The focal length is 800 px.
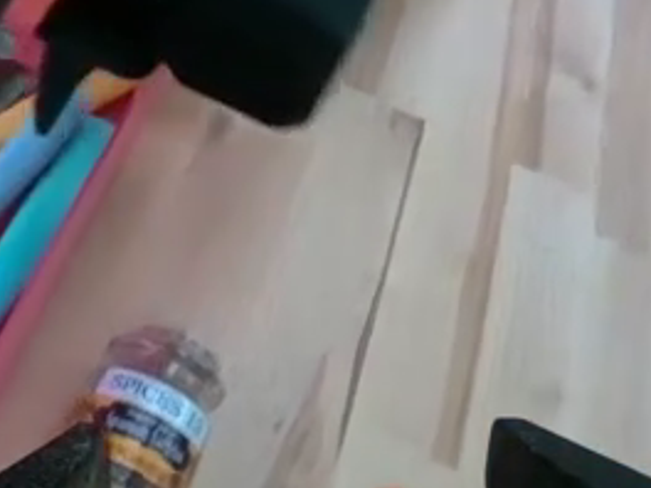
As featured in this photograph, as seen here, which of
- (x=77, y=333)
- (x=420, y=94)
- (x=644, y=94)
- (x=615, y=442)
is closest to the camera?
(x=77, y=333)

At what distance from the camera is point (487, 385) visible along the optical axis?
31.0cm

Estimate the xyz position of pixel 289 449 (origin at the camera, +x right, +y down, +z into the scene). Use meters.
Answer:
(-0.012, 0.070, 0.266)

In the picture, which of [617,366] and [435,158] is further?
[435,158]

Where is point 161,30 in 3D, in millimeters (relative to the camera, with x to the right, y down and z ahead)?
(-35, -45, 171)

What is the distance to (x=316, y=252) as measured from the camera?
31.3 cm

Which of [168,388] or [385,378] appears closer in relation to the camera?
[168,388]

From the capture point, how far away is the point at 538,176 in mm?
380

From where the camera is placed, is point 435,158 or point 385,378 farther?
point 435,158

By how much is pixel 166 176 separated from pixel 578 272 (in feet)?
0.59

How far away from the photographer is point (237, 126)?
0.33 meters

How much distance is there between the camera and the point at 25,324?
252mm

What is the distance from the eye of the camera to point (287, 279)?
0.30 m

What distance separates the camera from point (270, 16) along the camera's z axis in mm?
166

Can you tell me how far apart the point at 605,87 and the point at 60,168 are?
28.7 cm

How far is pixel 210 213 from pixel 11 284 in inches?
3.31

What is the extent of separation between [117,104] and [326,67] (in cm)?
16.4

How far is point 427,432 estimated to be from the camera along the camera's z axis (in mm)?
289

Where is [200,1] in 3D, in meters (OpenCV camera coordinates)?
(-0.026, -0.049, 0.166)

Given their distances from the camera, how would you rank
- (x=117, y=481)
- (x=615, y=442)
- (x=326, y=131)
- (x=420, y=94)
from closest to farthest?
(x=117, y=481) < (x=615, y=442) < (x=326, y=131) < (x=420, y=94)

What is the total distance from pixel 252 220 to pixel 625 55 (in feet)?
0.82

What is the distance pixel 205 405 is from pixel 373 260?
0.370 ft

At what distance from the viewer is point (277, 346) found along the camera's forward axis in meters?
0.28
